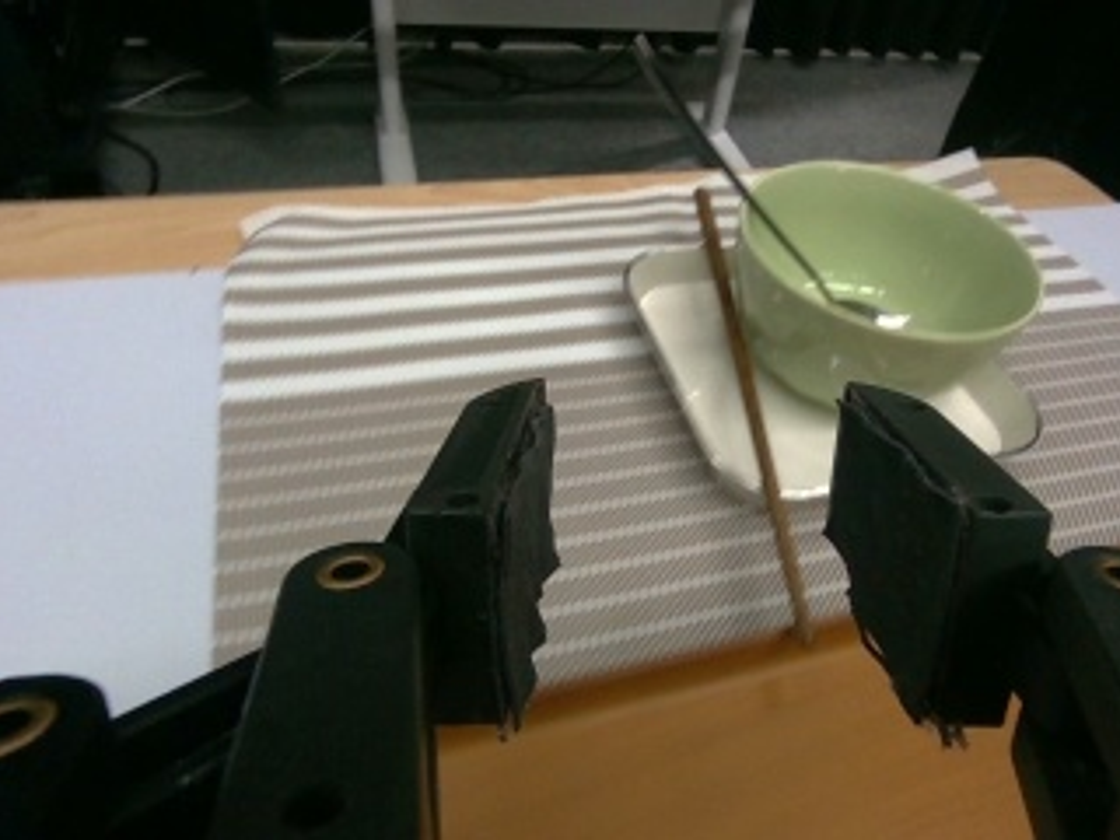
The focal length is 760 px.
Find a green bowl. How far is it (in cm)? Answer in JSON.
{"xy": [904, 246], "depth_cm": 34.6}
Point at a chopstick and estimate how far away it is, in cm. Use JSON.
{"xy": [701, 194], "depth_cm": 38.7}
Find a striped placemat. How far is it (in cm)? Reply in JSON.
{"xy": [397, 306], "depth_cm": 33.9}
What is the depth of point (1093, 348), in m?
0.384
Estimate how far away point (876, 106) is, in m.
2.065
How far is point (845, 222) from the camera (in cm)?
34.6
